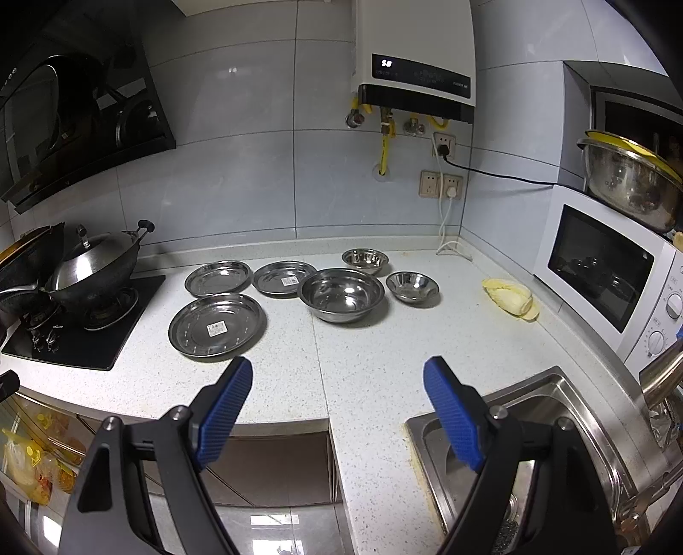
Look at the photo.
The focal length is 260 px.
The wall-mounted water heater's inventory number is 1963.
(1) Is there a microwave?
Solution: Yes, there is a white microwave on the right.
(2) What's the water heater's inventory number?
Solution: It's 1963.
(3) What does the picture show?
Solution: A kitchen counter with metal plates and bowls, a stove with woks on the left, a sink on the right, and two blue-padded gripper fingers in front.
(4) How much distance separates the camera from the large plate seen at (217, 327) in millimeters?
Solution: 499 mm
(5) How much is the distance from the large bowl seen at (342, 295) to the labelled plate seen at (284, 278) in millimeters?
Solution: 168 mm
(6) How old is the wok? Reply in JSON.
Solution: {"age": null, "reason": "can't tell from the photo"}
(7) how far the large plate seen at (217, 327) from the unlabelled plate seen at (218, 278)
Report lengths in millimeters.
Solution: 218 mm
